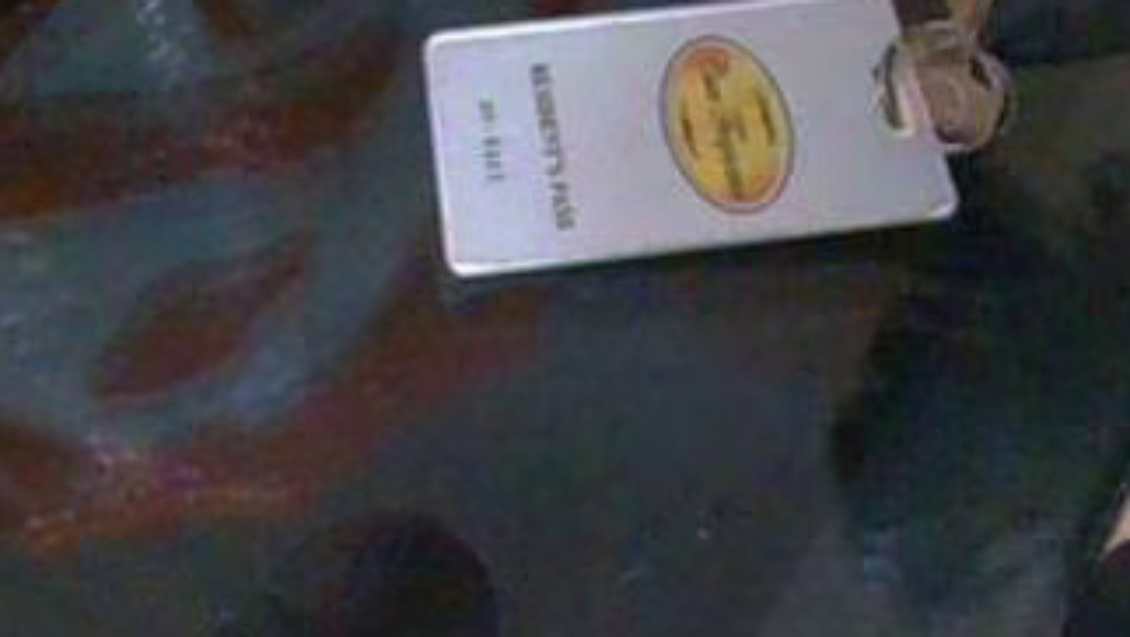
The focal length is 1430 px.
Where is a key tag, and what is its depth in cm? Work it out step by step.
Pixel: (620, 134)
Opposite edges: (434, 156), (1001, 97)
Span in the image = sqrt((1001 - 434)^2 + (156 - 97)^2) = 570 px
True span ≈ 10.0 cm
Depth = focal length * true span / span in the image = 1430 * 10.0 / 570 = 25.1 cm
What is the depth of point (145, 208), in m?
0.239
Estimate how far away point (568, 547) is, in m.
0.222
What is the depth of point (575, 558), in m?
0.221
